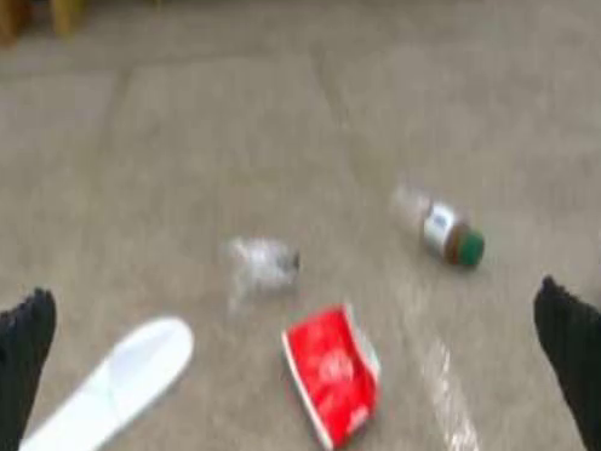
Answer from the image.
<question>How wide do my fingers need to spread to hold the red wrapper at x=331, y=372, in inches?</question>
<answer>I'd estimate 4.0 inches.</answer>
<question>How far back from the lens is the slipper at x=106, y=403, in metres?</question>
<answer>0.759 metres, roughly.</answer>
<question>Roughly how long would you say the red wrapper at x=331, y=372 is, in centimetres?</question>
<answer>I'd put the red wrapper at x=331, y=372 at 15.2 centimetres.</answer>
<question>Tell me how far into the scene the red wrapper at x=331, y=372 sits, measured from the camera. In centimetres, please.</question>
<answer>Looks like 73.5 centimetres.</answer>
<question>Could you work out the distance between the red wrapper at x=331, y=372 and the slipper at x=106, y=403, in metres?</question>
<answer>Approximately 0.289 metres.</answer>
